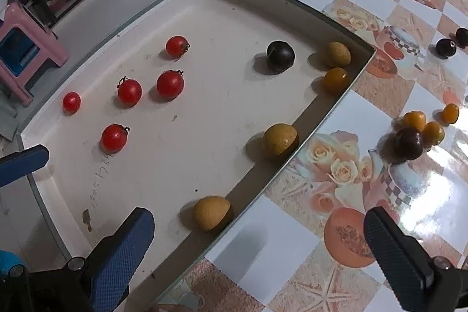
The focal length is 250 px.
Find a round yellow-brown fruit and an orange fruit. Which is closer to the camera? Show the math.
Round yellow-brown fruit: pixel (211, 210), depth ≈ 15.0 cm
Orange fruit: pixel (413, 119), depth ≈ 18.6 cm
Compare the depths: 15.0 < 18.6
Answer: round yellow-brown fruit
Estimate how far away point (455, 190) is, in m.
0.177
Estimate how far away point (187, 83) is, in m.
0.212
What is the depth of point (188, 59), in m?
0.223
